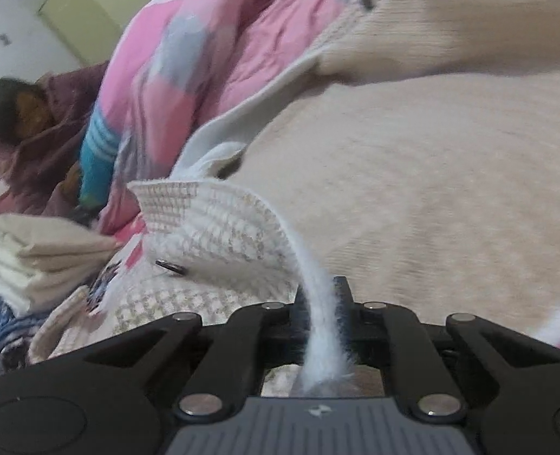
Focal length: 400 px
Query: The surface at [540, 315] — depth? I need it in mm. A rough figure will do. Digits only.
Result: 122
Query: The surface at [117, 352] — depth? I need it in mm. A rough figure will do. Digits only.
Result: 74
Query: The surface at [529, 14] — depth? I need it in mm. A rough figure will do. Digits only.
Result: 183
Query: The surface at [421, 244] — depth? I need it in mm. A rough figure will do. Digits only.
Result: 190
Query: The surface at [427, 83] — depth? I need it in mm. A rough figure will do. Digits only.
Result: 303
Query: The surface at [209, 9] — depth? I need it in mm. A rough figure will do. Digits only.
Result: 717
Query: What's the range from the camera to the surface at [264, 96]? I need it in mm. A rough figure will do. Digits only.
Result: 531
